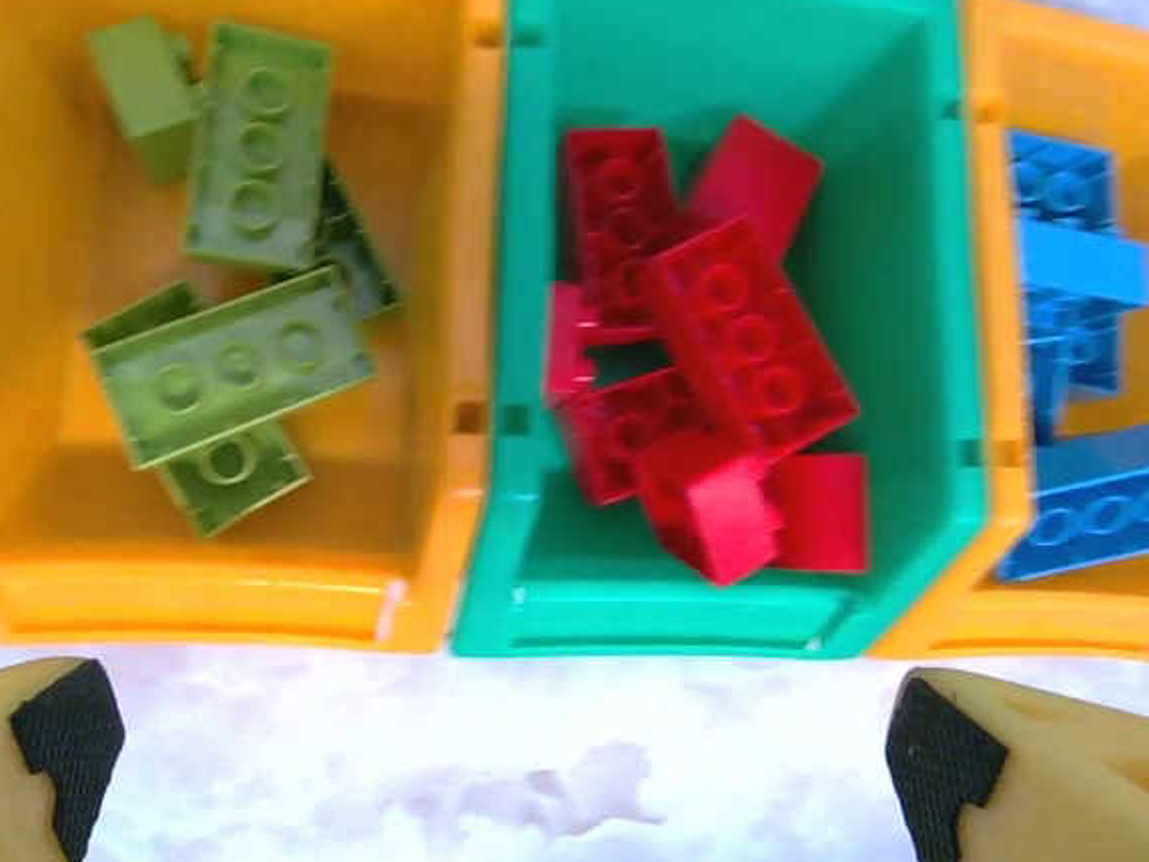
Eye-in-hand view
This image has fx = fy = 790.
<question>Is it wrong to say that the blue brick at (1093,478) sits left of the red lego at (758,177) from the camera's point of view? Return JSON.</question>
<answer>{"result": "yes"}</answer>
<question>Which direction should the blue brick at (1093,478) be nudged, right or left, to bring it sideways toward the lime green lego at (259,139) in the picture? Return JSON.</question>
<answer>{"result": "left"}</answer>
<question>Would rotating the camera to the right push the red lego at (758,177) further from the centre of view? Return JSON.</question>
<answer>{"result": "no"}</answer>
